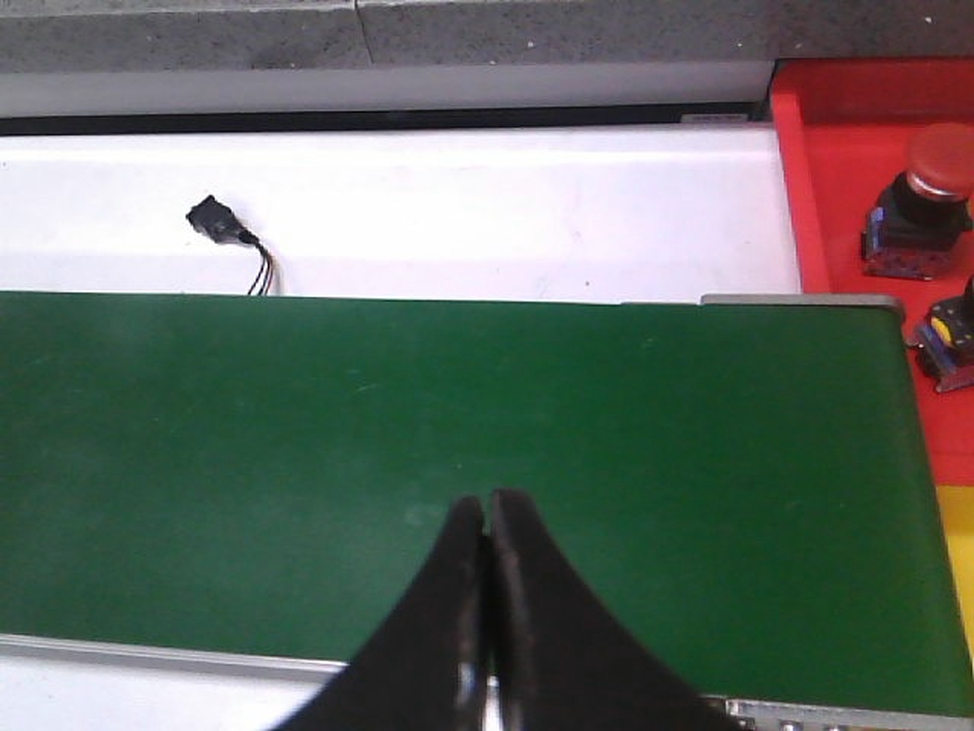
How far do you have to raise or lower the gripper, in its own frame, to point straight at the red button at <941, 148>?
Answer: The gripper should go 4 centimetres up.
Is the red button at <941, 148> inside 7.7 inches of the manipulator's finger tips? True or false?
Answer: False
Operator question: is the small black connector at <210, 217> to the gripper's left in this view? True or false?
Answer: True
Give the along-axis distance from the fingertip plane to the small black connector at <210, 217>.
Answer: Looks like 33 centimetres.
